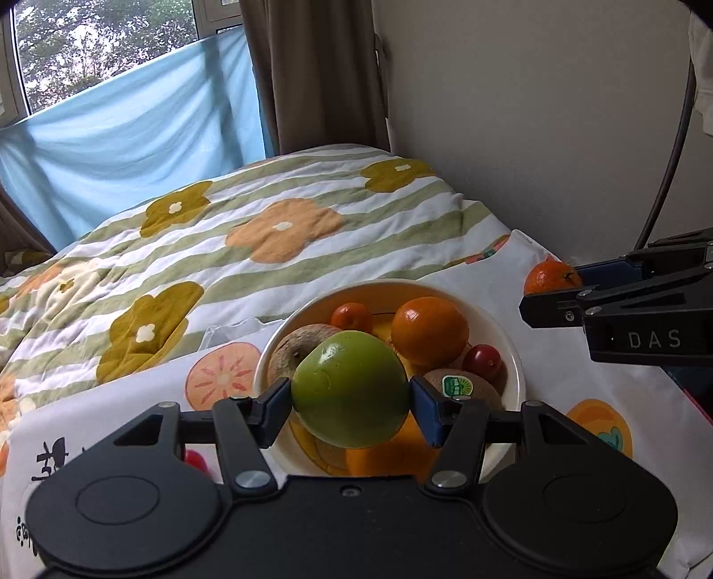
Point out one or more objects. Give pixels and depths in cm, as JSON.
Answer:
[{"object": "green apple", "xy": [350, 388], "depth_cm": 12.7}, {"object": "white bowl", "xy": [513, 352], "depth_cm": 23.6}, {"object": "brown apple", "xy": [294, 345], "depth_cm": 22.2}, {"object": "kiwi", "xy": [476, 384], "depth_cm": 21.2}, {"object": "red tomato", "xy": [484, 360], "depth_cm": 23.2}, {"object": "wall", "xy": [535, 112], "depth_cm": 64.6}]

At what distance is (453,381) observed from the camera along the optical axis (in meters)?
0.21

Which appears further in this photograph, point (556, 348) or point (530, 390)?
point (556, 348)

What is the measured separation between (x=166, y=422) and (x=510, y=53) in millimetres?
994

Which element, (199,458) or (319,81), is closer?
(199,458)

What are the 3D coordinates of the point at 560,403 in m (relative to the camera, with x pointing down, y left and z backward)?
(0.081, -0.176, -0.232)

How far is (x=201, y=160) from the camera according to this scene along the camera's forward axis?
4.254ft

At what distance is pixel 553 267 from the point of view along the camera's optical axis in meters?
0.16

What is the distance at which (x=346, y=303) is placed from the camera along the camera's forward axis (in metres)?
0.29

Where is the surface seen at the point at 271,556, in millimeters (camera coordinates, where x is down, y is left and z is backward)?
(40, 13, -42)

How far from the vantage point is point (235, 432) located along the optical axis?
0.08 metres

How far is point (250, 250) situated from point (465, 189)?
760 millimetres

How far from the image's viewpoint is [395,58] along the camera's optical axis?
1.03 m

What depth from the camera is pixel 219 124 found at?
124.1cm

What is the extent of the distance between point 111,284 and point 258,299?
517mm

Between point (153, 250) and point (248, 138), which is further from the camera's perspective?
point (248, 138)

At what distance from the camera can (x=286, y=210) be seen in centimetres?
86.9

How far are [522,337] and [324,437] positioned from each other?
0.23m
